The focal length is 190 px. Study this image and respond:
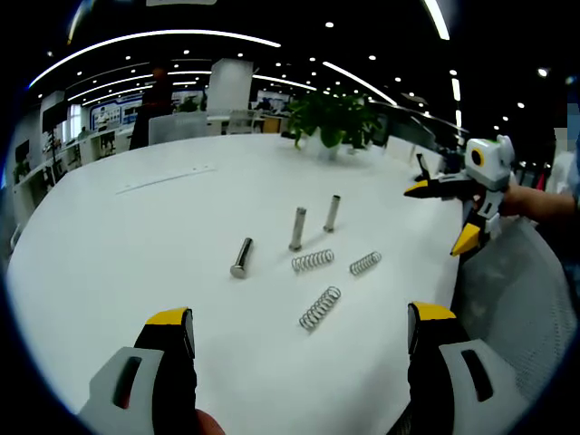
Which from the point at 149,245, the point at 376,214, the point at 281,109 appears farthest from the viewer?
the point at 281,109

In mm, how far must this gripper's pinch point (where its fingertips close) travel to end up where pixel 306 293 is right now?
81

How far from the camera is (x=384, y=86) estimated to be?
14.446 ft

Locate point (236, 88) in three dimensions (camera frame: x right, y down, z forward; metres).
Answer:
(-1.684, -3.639, 4.214)

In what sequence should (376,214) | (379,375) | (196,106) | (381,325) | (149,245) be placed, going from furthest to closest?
(196,106) → (376,214) → (149,245) → (381,325) → (379,375)

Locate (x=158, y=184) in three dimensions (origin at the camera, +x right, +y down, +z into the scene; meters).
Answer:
(-0.328, -0.084, 0.360)

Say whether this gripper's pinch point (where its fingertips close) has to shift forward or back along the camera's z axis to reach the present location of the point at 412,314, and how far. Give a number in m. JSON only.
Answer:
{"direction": "back", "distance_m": 0.027}

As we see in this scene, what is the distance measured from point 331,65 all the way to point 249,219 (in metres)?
5.876

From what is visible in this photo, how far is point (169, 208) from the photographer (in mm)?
286

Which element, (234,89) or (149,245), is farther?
(234,89)

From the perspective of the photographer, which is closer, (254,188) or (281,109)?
(254,188)

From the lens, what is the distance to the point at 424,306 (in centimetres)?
8.8

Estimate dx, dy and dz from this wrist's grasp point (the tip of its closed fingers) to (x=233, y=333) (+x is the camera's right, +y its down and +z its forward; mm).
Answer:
(-60, 41, 25)

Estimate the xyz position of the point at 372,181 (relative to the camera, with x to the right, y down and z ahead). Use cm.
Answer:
(23.8, -12.4, 58.0)

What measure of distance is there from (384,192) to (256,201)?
14.35 inches

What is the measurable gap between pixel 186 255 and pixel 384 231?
320 millimetres

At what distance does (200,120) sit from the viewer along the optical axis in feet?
3.679

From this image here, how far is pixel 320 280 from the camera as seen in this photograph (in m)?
0.212

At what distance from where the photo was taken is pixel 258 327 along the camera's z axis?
152 mm

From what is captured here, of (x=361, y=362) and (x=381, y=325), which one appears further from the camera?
(x=381, y=325)

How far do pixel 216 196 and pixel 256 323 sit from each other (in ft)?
0.874

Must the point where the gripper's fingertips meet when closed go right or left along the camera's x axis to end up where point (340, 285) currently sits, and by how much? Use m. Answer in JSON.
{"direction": "right", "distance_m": 0.045}

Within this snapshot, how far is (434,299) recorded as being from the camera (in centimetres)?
19.5

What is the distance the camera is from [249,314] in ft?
0.528

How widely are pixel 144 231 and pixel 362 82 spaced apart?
21.066 ft

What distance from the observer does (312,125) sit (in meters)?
0.643

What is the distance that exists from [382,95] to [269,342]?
6.786 meters
